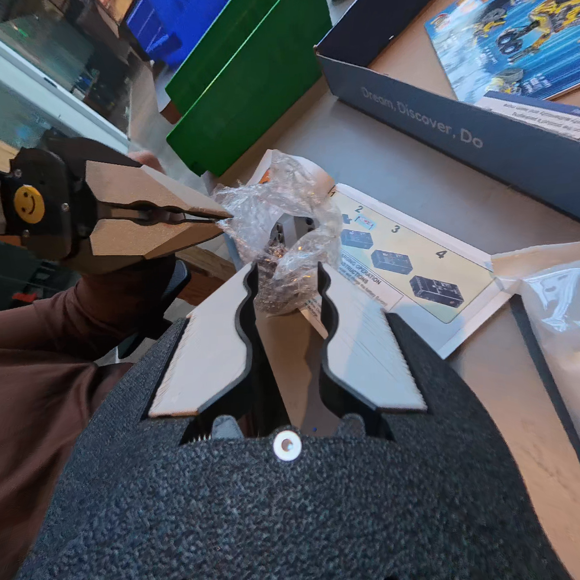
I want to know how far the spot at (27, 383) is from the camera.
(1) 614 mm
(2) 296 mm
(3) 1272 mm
2
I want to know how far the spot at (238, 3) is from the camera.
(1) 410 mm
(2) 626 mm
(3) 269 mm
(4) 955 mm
1
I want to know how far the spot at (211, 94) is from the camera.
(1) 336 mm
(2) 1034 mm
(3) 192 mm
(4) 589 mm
1
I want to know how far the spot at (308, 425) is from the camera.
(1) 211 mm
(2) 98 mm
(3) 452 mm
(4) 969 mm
1
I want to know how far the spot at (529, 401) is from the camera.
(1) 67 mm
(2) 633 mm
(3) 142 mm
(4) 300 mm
3
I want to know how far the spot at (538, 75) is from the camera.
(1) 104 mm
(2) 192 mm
2
